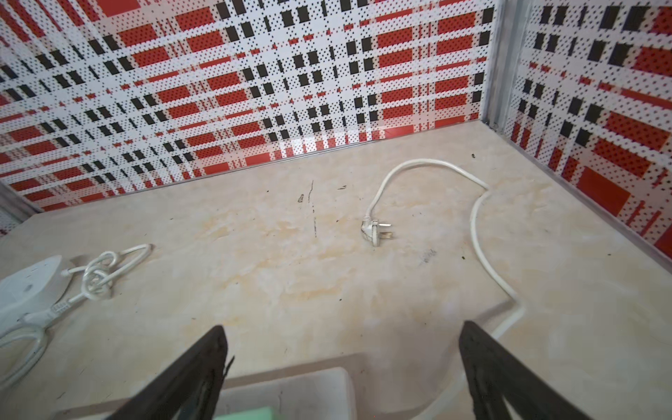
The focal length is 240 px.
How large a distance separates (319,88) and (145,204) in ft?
1.498

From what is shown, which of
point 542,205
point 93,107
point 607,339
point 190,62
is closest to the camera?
point 607,339

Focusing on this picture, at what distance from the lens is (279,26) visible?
0.448 meters

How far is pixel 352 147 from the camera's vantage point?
52.7 cm

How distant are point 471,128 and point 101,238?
0.766 meters

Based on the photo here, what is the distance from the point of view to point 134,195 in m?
0.569

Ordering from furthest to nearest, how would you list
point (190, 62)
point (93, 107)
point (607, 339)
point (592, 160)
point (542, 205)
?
point (93, 107), point (190, 62), point (592, 160), point (542, 205), point (607, 339)

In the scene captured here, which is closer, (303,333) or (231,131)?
(303,333)

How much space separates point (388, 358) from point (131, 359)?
0.928 feet

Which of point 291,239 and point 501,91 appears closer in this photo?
point 291,239

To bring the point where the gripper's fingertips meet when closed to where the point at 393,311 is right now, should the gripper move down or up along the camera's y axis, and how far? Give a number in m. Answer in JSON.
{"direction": "down", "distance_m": 0.051}

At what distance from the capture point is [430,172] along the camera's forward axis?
40.3 centimetres

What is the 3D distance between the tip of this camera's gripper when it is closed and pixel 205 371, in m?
0.049

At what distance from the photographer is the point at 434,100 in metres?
0.530

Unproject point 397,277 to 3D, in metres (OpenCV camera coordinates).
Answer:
(0.068, 0.076, 0.271)

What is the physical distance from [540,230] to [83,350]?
0.564 metres

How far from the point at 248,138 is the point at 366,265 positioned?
17.76 inches

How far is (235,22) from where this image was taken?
1.448ft

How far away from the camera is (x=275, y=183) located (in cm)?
48.0

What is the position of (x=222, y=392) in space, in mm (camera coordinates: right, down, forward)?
(-95, 142, 193)

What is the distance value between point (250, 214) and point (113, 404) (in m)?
0.260

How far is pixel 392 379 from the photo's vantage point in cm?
20.1

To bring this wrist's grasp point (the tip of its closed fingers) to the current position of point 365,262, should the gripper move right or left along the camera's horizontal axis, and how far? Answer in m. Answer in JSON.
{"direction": "right", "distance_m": 0.034}

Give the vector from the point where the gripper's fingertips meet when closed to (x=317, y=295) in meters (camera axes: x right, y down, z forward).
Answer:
(-0.024, 0.046, 0.178)

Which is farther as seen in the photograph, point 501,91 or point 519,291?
point 501,91

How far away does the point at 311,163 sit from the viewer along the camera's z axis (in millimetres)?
513

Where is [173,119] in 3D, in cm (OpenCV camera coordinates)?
(-38.2, -18.9, 54.4)
